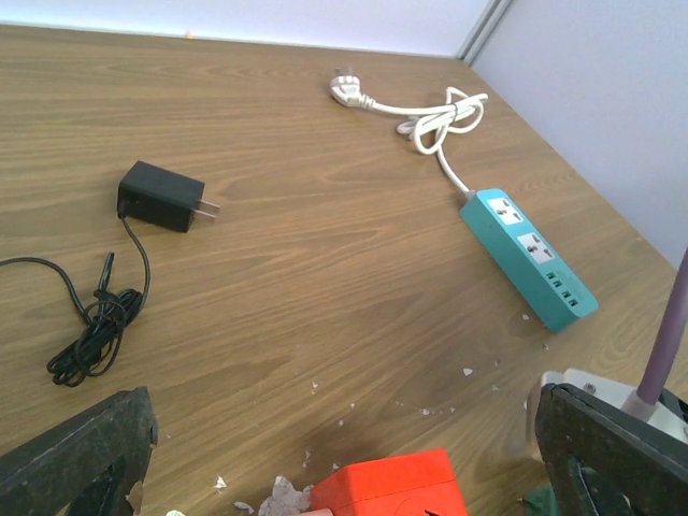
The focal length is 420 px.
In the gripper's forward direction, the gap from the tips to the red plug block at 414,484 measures 2.5 in.
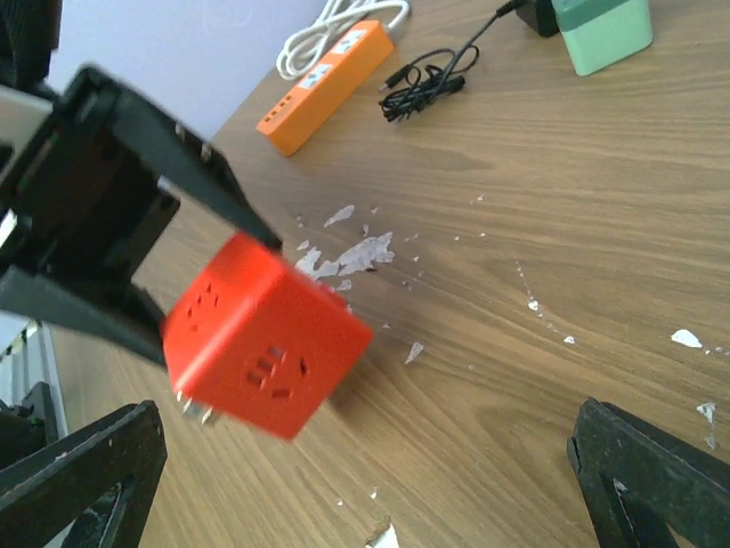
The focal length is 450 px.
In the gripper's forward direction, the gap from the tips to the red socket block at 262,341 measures 2.5 in.
